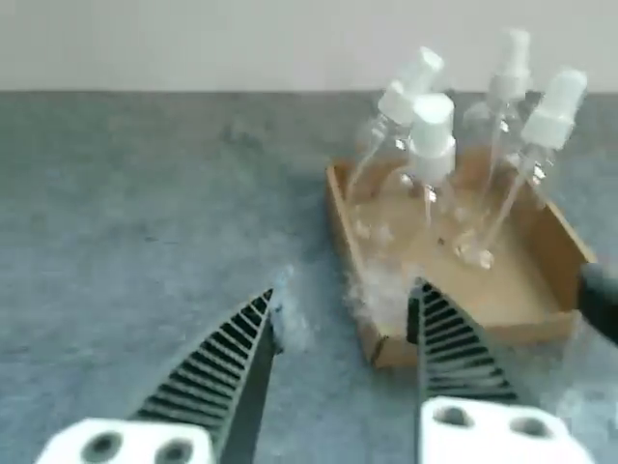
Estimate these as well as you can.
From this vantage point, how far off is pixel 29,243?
31.5cm
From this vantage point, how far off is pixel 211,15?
40.8cm
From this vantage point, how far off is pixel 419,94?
24.3cm
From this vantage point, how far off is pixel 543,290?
30.9cm
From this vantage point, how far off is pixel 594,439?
24.4cm
